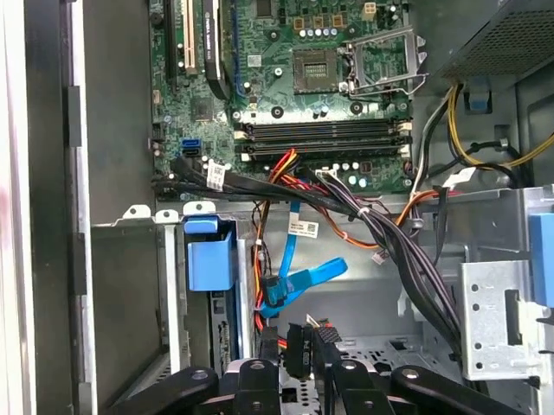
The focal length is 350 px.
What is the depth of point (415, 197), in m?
0.29
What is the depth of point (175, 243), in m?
0.19
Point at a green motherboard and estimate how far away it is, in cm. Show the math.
Position in the image: (287, 91)
Edge pixels: (152, 97), (409, 97)
Apparent size = 409 − 152 = 257 px
Physical size ≈ 24.3 cm
Distance = focal length × physical size ÷ apparent size = 350 × 24.3 ÷ 257 = 33.1 cm
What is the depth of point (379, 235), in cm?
25.2
